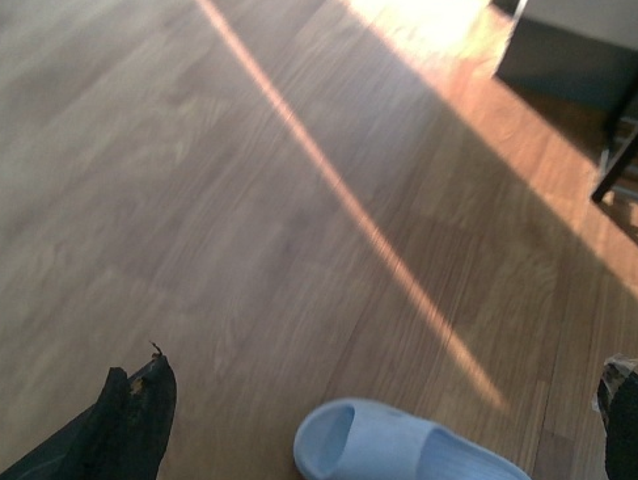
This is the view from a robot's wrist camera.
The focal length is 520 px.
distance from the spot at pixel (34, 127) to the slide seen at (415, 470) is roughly seventy centimetres
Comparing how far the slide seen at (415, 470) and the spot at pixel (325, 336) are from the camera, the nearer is the slide seen at (415, 470).
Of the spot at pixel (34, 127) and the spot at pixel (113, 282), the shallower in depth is the spot at pixel (113, 282).
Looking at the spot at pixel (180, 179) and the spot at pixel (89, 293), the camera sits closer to the spot at pixel (89, 293).
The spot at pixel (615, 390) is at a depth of nine centimetres.
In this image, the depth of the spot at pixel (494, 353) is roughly fifty-nine centimetres.
